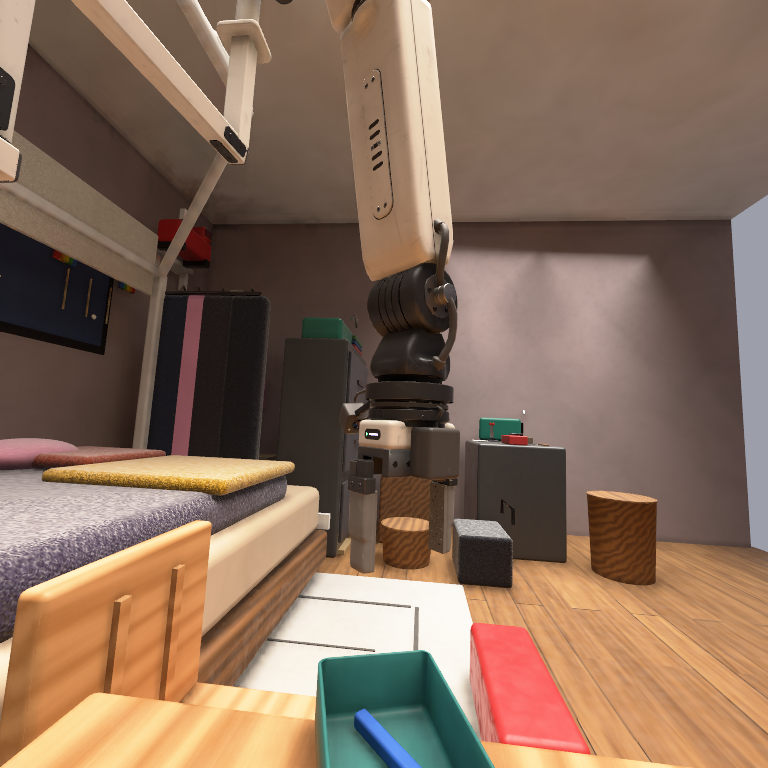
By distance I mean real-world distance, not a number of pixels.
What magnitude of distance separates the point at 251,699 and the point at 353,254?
3.33 m

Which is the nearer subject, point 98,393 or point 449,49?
point 449,49

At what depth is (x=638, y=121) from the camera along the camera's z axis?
2.26 metres

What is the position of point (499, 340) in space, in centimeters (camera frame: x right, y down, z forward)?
(100.2, -37.8, 328.6)

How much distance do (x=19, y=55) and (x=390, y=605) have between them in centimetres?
184.7

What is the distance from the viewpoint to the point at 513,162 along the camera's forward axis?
2.65 m

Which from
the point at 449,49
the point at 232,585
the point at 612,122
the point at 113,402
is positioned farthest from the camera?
the point at 113,402

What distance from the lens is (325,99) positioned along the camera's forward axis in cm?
221.0

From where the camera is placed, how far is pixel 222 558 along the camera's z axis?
104.7cm

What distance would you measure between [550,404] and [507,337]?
0.67m

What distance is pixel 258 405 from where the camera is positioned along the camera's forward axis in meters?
2.33

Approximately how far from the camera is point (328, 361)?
2410mm

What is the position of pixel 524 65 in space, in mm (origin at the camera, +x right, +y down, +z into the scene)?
(724, -1641, 1951)

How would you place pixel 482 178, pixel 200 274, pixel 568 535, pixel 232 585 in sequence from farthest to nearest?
pixel 200 274, pixel 568 535, pixel 482 178, pixel 232 585

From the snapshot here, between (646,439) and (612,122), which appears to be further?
(646,439)

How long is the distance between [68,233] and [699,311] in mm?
4353

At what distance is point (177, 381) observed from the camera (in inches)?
93.12

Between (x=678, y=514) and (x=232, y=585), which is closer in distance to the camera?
(x=232, y=585)

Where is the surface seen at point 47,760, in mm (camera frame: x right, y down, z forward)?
(-242, 271, 272)

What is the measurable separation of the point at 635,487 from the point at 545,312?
1597 mm

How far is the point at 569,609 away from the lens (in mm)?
1750

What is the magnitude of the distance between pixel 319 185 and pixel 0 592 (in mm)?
3098

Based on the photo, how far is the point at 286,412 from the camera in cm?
239.8
